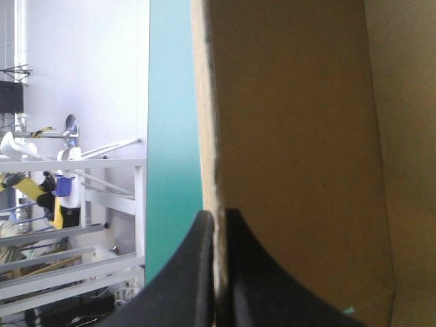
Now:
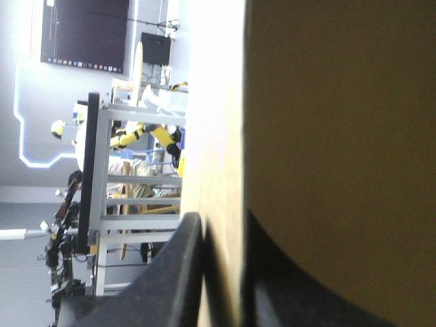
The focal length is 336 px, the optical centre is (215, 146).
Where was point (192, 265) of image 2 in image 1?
on the gripper
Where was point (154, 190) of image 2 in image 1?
[24, 252]
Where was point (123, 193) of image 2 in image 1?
out of view
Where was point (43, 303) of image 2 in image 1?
out of view
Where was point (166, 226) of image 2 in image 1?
[55, 285]
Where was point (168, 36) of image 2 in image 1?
[19, 81]
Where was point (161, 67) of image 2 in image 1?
[14, 115]
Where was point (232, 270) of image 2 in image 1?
moved
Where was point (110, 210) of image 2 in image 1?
out of view
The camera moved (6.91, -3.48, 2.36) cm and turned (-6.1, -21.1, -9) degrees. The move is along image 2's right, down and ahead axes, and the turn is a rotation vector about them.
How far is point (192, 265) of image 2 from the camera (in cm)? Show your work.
Same point in image 1: it moves with the camera, so can't triangulate
Depth by eye ≈ 8.5 cm
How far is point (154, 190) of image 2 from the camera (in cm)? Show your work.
Same point in image 1: (24, 252)
Lens distortion: small
Corrected for the turn = (24, 252) rotated by (6.1, 21.1, 9) degrees = (158, 185)
Shift in y = 185 - 190 = -5 px, too small to triangulate
Depth by eye ≈ 380.6 cm
